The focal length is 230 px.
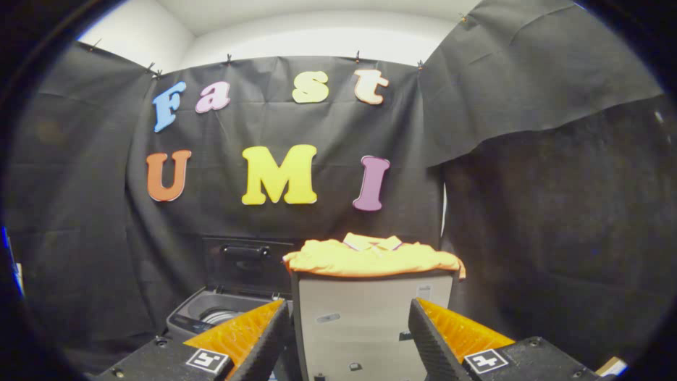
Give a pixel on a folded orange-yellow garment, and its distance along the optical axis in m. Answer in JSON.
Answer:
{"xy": [373, 256], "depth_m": 0.524}

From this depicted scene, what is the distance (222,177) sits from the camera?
105.6 centimetres

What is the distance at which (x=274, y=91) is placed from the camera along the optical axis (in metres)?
1.108

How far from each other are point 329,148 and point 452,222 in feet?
2.267

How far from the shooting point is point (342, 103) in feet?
3.714

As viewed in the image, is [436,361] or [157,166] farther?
[157,166]

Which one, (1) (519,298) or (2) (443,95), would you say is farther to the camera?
(2) (443,95)

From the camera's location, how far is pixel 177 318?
47.3 centimetres

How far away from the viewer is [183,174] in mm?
1041

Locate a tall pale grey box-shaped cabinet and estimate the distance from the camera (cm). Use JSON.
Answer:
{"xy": [361, 353], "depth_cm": 46.1}

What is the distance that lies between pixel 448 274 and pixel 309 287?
0.309 meters

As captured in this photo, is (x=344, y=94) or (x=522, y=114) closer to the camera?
(x=522, y=114)

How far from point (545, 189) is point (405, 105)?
0.872m

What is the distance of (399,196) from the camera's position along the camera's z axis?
1077 millimetres

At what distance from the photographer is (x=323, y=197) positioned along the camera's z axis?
107.9 cm

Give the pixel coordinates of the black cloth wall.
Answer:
[85, 238]

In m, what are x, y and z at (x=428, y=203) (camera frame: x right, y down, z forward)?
(0.421, 0.063, 1.041)

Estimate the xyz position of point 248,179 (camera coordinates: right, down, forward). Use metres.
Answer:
(-0.430, -0.068, 1.060)

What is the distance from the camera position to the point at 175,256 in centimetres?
99.6

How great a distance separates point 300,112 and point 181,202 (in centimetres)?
81.8
